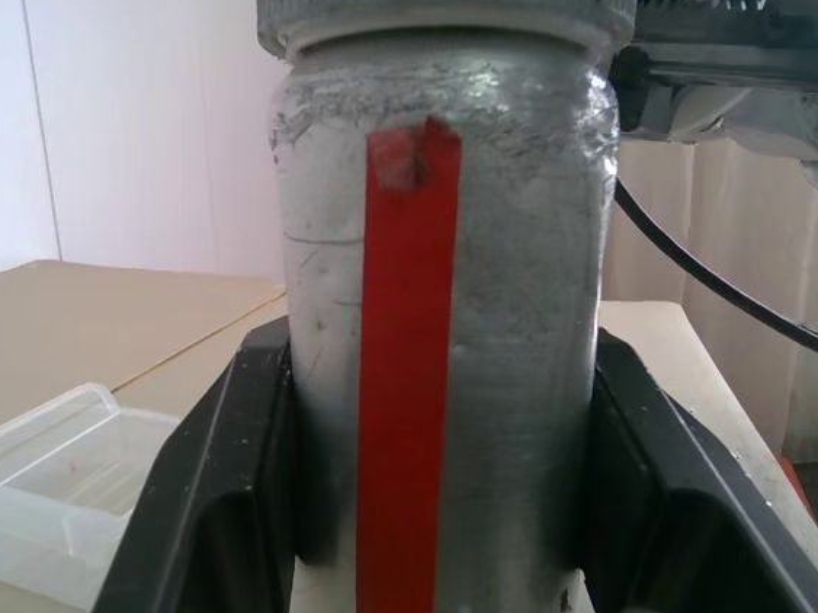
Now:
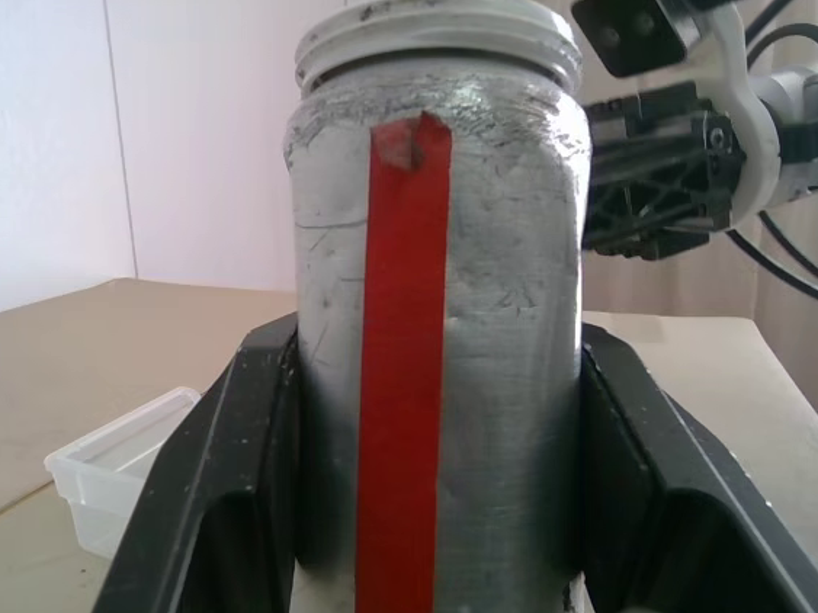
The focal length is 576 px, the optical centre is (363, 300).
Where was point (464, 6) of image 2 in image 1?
moved
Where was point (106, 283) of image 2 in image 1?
[26, 265]
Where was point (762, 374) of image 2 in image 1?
[688, 360]
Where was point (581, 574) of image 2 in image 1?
on the gripper
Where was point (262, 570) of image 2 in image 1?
on the gripper
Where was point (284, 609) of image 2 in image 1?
on the gripper
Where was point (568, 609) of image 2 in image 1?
on the gripper
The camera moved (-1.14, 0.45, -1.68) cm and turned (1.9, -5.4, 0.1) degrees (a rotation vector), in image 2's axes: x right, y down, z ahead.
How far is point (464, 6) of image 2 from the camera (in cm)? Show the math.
Match in image 1: it moved, so can't triangulate
Depth ≈ 6.6 cm
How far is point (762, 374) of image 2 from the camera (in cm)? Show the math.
Match in image 1: (688, 360)
Lens distortion: small
Without the rotation = (688, 360) rotated by (-1.9, 5.4, -0.1) degrees = (766, 383)
Shift in y = 383 - 374 = 9 px, too small to triangulate
Depth ≈ 42.7 cm
